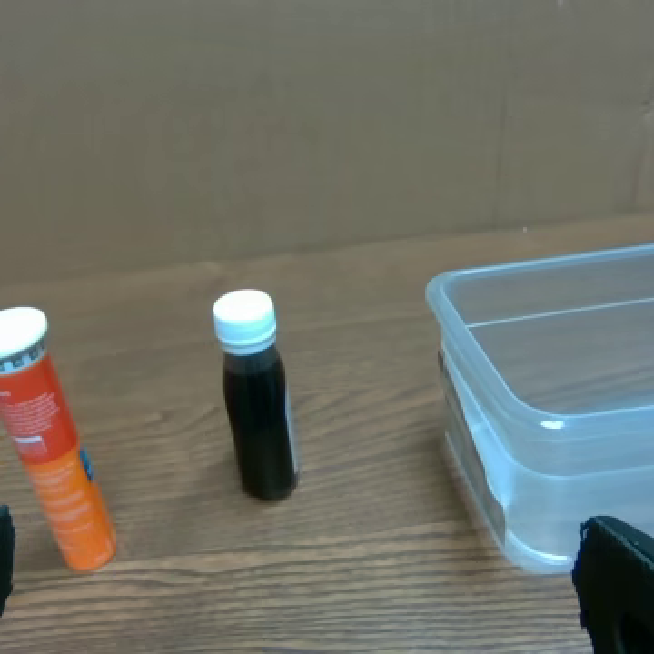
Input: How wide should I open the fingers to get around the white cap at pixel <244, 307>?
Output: About 2.9cm.
